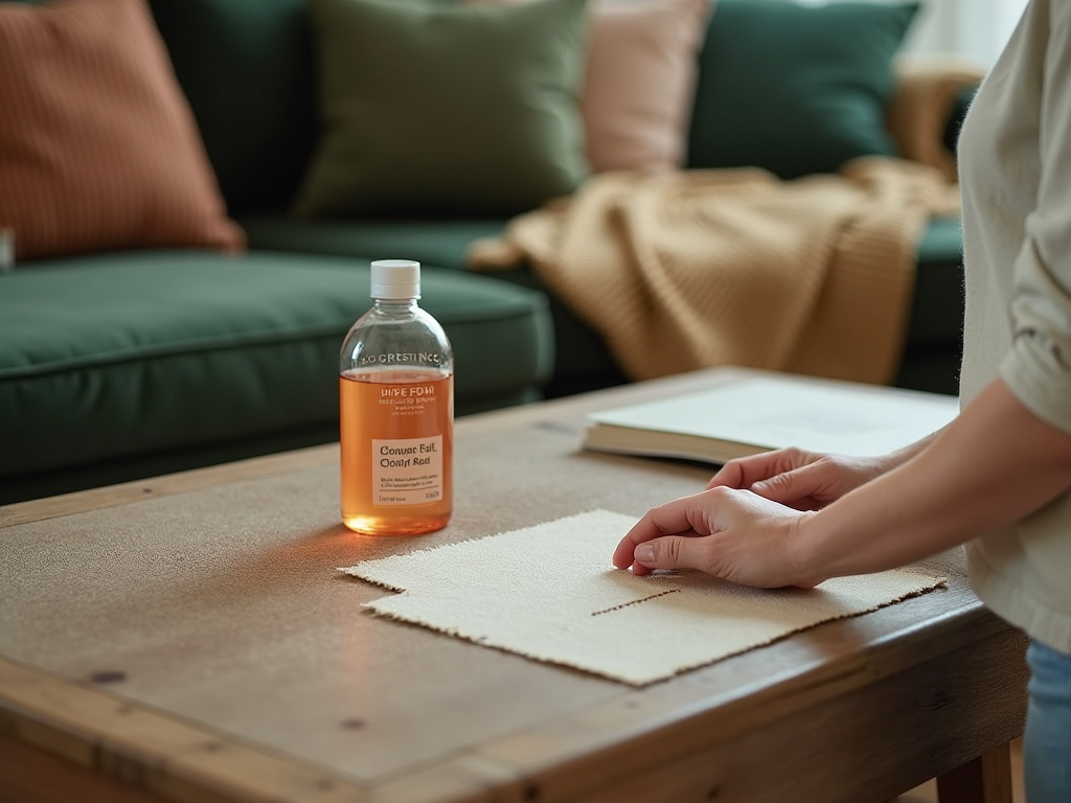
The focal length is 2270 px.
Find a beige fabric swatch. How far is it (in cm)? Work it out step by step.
Position in the image: (607, 600)
Edge pixels: (345, 571), (940, 583)
Size in the image = √((940 - 345)² + (583 - 571)²) = 595 px
Actual size ≈ 39.1 cm
Distance = focal length · actual size / size in the image = 2270 · 39.1 / 595 = 149.2 cm
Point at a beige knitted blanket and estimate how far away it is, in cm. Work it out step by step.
Position in the image: (739, 265)
Edge pixels: (474, 265), (915, 260)
Size in the image = √((915 - 474)² + (265 - 260)²) = 441 px
Actual size ≈ 59.5 cm
Distance = focal length · actual size / size in the image = 2270 · 59.5 / 441 = 306.3 cm
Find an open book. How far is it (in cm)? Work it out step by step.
Position in the image: (773, 419)
Edge pixels: (587, 430), (956, 410)
Size in the image = √((956 - 587)² + (430 - 410)²) = 370 px
Actual size ≈ 31.7 cm
Distance = focal length · actual size / size in the image = 2270 · 31.7 / 370 = 194.5 cm
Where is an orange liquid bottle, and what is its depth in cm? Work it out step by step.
Position in the image: (396, 412)
Edge pixels: (396, 260), (396, 534)
Size in the image = 534 - 260 = 274 px
Actual size ≈ 19.9 cm
Distance = focal length · actual size / size in the image = 2270 · 19.9 / 274 = 164.9 cm
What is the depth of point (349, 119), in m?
3.36
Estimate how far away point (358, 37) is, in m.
3.36
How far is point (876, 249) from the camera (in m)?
3.04
